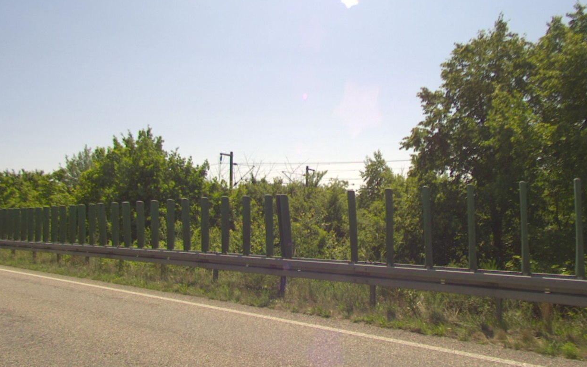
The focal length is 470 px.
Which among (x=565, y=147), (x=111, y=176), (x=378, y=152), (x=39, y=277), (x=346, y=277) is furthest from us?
(x=378, y=152)

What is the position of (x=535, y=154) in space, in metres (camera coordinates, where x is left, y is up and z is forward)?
(-6.17, 0.70, 12.18)

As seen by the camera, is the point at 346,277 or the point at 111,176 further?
the point at 111,176

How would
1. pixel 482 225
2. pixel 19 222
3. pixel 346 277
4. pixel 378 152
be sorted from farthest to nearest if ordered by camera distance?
1. pixel 378 152
2. pixel 19 222
3. pixel 482 225
4. pixel 346 277

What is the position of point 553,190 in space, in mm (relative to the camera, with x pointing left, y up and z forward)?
(-6397, -174, 11717)

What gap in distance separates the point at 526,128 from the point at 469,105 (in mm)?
4111

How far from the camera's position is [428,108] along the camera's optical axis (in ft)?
44.9

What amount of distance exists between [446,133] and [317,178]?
60.9ft

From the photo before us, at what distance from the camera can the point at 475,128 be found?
1532cm

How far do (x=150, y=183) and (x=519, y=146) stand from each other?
52.0ft

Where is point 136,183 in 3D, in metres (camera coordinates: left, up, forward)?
(7.35, 0.01, 22.14)

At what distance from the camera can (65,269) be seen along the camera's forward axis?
43.6 feet

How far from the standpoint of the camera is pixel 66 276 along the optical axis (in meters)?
12.3

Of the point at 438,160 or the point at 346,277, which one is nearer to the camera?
the point at 346,277

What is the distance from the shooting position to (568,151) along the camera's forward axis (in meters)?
10.5

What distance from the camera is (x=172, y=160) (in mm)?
23816

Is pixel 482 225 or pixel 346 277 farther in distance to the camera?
pixel 482 225

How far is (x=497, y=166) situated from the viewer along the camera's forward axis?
12359mm

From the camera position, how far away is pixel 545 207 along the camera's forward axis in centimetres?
1219

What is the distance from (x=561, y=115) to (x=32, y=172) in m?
53.3

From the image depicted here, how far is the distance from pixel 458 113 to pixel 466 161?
1.58 metres

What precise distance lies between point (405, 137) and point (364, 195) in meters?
12.2

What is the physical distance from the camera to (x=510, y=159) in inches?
492
